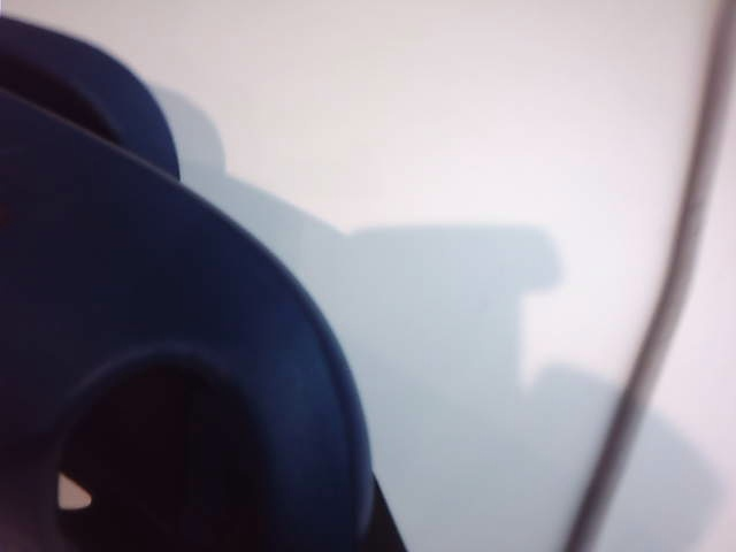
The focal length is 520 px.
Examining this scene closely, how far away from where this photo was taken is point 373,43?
0.790ft

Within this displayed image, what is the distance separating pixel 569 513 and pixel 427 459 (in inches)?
2.07

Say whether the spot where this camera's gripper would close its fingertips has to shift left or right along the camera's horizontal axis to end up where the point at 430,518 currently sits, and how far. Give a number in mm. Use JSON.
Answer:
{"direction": "right", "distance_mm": 29}

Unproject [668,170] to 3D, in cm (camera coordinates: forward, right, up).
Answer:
(21.0, 11.8, 4.1)

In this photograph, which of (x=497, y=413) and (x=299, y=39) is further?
(x=299, y=39)

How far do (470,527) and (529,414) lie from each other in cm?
4.5

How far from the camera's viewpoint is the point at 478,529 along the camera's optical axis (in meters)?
0.188

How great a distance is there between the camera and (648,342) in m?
0.196

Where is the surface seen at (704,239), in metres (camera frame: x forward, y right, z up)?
(0.202, 0.127, 0.013)

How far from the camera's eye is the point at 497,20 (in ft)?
0.774

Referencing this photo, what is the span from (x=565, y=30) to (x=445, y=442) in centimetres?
18.2

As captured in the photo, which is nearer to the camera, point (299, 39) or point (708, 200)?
point (708, 200)

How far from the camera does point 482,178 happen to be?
0.719ft

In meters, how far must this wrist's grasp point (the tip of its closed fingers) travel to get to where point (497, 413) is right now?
0.116

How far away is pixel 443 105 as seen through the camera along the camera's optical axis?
22.9 centimetres

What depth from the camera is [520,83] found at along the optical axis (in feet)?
0.746

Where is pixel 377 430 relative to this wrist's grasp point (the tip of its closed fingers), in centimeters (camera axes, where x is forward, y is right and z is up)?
(10.4, 1.0, -2.3)

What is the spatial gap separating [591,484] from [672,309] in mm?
71

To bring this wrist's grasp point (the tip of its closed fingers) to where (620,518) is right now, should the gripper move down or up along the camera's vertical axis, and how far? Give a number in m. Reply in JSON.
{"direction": "down", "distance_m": 0.048}

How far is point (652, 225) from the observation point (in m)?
0.206

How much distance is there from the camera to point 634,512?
18.3 centimetres

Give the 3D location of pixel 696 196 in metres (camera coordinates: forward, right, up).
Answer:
(0.206, 0.126, 0.031)

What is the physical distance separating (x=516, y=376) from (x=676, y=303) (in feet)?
0.217

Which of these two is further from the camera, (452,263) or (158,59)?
(158,59)

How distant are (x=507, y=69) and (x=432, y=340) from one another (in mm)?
123
